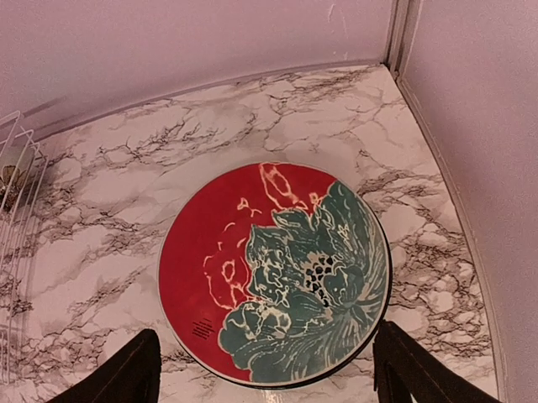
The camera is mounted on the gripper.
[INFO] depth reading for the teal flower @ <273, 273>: 0.263 meters.
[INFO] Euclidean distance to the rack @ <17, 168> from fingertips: 0.422 meters.
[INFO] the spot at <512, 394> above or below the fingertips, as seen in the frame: Below.
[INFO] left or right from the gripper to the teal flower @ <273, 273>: Right.
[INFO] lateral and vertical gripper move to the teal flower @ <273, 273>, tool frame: 0.011 meters to the right; 0.089 meters down.
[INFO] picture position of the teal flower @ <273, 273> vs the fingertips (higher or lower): Higher.
